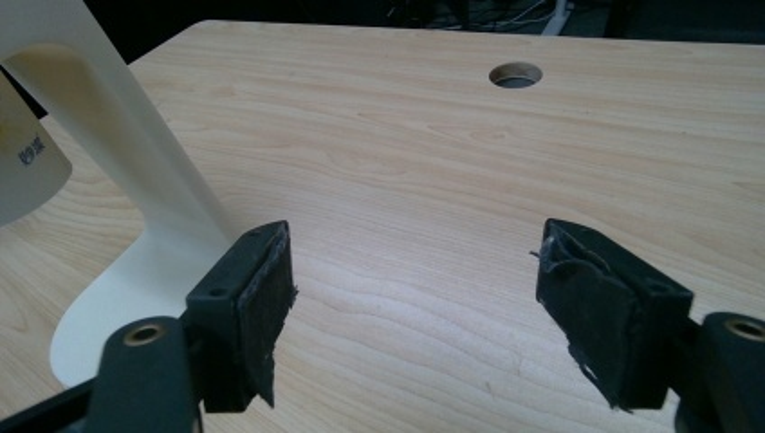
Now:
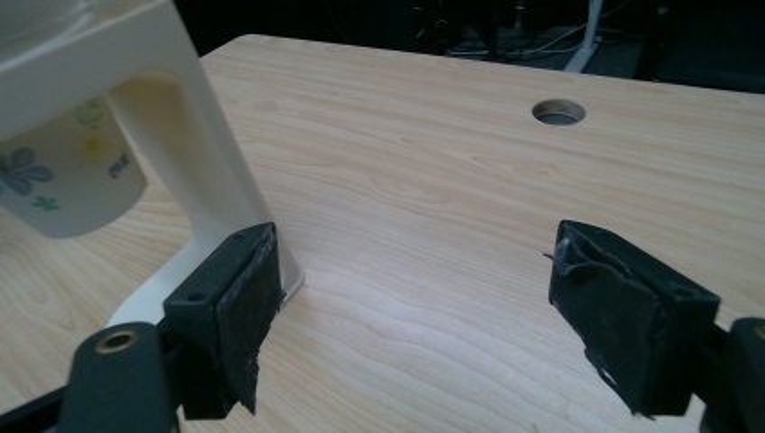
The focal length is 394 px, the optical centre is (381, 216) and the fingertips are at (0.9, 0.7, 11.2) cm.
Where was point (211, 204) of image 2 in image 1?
[155, 193]
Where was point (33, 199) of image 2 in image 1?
out of view
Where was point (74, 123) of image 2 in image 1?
out of view
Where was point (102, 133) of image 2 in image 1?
[5, 117]
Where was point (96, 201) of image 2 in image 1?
[8, 189]
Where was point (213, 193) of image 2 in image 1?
[152, 180]
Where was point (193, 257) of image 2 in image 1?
[146, 248]
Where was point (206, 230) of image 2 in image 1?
[159, 220]
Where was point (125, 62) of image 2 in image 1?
[7, 34]
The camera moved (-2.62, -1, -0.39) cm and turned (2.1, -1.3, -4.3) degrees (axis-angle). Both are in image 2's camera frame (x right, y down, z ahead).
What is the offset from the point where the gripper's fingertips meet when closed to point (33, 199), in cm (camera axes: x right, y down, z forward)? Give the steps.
In image 1: out of view, so can't triangulate
Depth ≈ 15.8 cm
Right of the camera = (x − centre x) × depth ÷ focal length = (33 − 381) × 15.8 ÷ 394 = -14.0 cm
Down from the camera = (y − centre y) × depth ÷ focal length = (199 − 216) × 15.8 ÷ 394 = -0.7 cm
From the fingertips = (right, down, depth) − fingertips = (-14.0, -0.7, 15.8) − (0.9, 0.7, 11.2) = (-14.9, -1.4, 4.6) cm
Between the fingers? no
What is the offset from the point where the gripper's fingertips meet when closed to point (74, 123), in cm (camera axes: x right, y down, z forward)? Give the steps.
In image 1: out of view, so can't triangulate
Depth ≈ 15.4 cm
Right of the camera ≈ -12.2 cm
Down from the camera ≈ -3.7 cm
From the fingertips = (right, down, depth) − fingertips = (-12.2, -3.7, 15.4) − (0.9, 0.7, 11.2) = (-13.1, -4.4, 4.2) cm
Between the fingers? no
